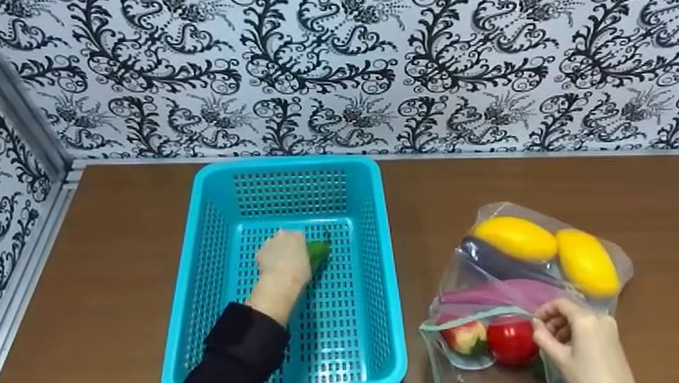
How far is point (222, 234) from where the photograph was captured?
2.332ft

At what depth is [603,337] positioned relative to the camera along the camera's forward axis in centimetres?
40.7

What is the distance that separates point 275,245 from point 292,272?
4.7cm

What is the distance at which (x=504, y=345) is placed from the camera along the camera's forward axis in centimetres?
58.6

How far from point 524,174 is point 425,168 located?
18.2cm

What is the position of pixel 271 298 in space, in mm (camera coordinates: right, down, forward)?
(-69, 108, 482)

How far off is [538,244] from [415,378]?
26.4cm

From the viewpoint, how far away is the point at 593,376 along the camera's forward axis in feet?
1.309

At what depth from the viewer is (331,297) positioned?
0.670 m

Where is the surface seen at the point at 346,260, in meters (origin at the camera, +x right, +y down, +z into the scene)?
(0.011, 0.103, 0.711)

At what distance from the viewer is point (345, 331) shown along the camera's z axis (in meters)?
0.638

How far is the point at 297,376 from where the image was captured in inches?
23.62

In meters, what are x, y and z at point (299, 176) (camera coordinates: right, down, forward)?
(-0.060, -0.021, 0.727)

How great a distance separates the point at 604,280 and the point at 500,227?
157mm

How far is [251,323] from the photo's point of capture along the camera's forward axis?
0.442 meters

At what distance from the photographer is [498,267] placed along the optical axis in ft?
2.140

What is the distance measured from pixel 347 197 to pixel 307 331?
0.696 feet
